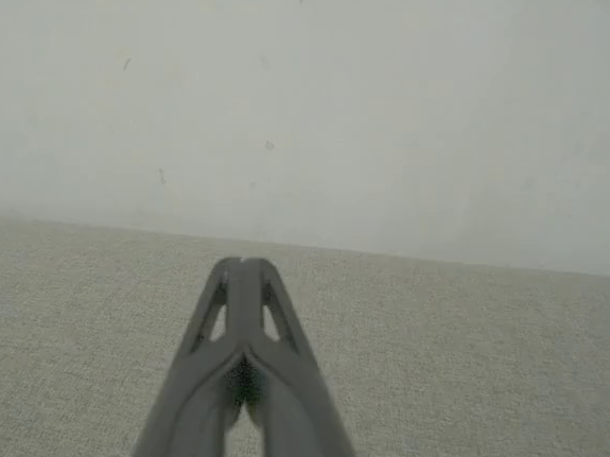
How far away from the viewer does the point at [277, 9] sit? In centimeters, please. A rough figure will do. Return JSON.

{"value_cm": 49}

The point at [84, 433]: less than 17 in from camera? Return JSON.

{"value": true}

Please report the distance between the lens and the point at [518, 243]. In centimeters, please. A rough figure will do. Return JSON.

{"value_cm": 60}

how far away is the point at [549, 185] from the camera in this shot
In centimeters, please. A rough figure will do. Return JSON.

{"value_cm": 56}

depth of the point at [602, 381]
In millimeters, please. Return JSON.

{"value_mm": 331}

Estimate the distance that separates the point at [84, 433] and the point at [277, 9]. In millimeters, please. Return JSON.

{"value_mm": 400}

